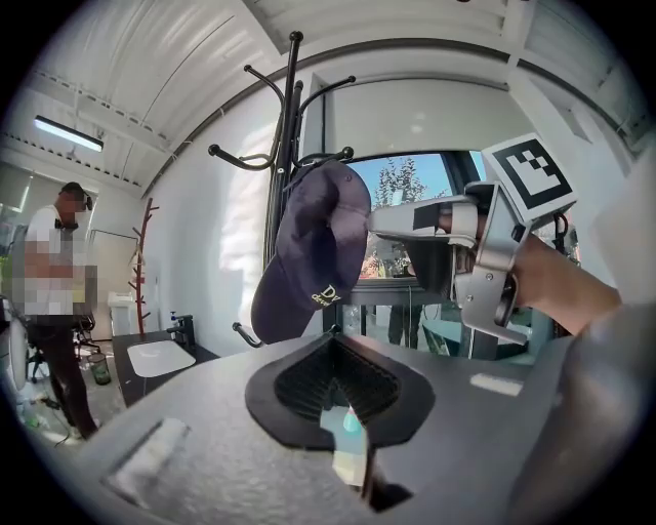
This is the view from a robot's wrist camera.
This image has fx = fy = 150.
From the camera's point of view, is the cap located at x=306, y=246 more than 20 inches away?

no

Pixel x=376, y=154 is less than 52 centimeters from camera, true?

no

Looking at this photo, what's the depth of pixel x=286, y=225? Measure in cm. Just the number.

17.1

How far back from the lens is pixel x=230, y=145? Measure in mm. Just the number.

785

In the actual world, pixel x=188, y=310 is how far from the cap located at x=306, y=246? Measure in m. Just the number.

1.054

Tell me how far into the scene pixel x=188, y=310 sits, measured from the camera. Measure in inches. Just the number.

28.6

